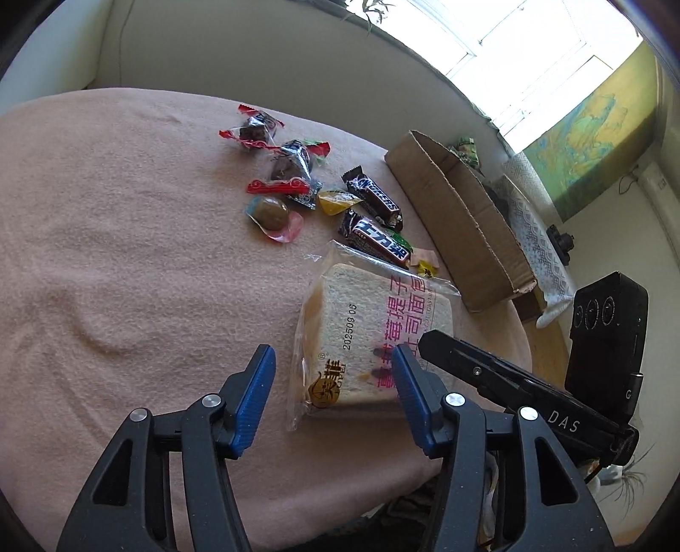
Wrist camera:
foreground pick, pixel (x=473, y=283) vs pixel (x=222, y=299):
pixel (x=222, y=299)
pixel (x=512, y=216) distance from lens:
1.05 metres
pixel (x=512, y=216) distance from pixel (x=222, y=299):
1.35 metres
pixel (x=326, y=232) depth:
0.22 metres
